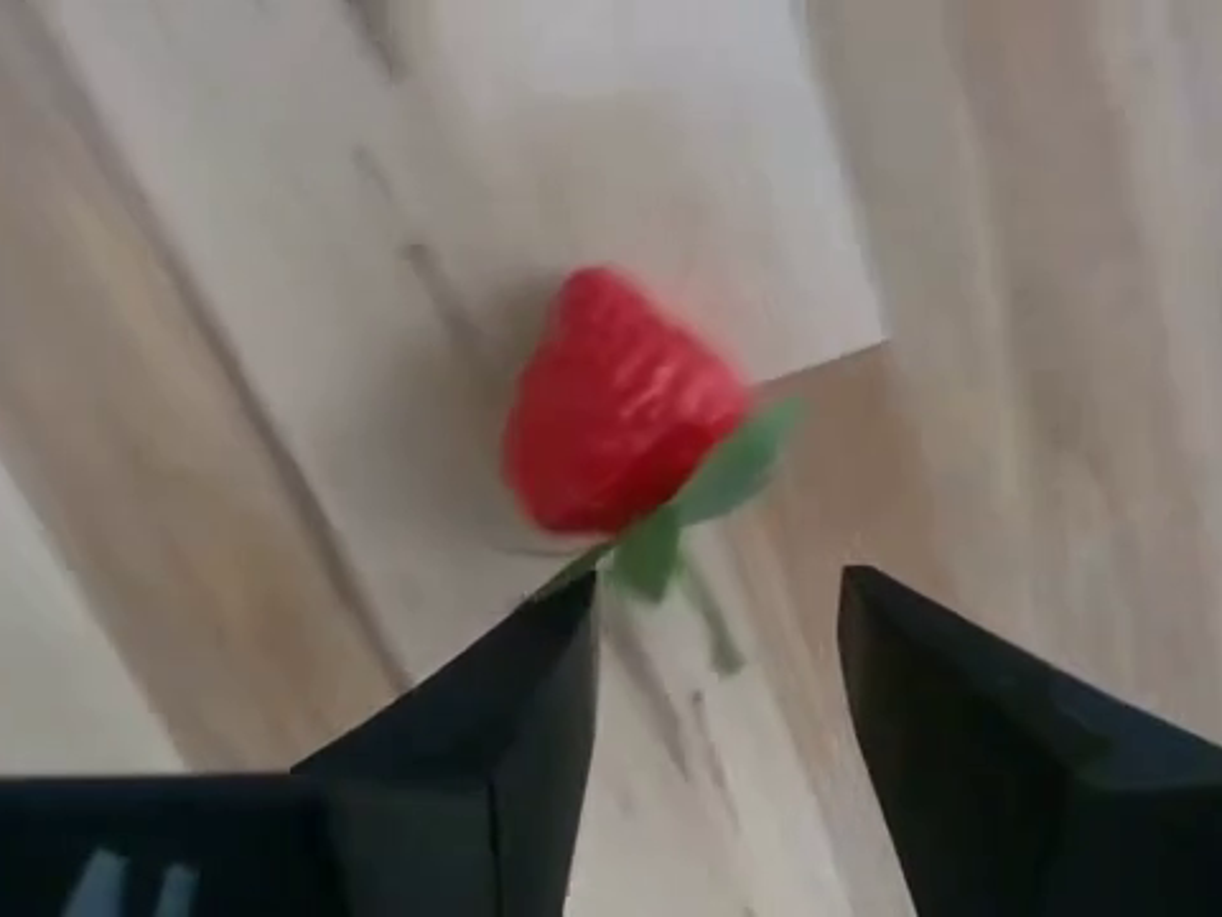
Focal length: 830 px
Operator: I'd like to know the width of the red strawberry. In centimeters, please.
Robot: approximately 3.1 cm
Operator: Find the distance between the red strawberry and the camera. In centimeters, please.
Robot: approximately 10.5 cm
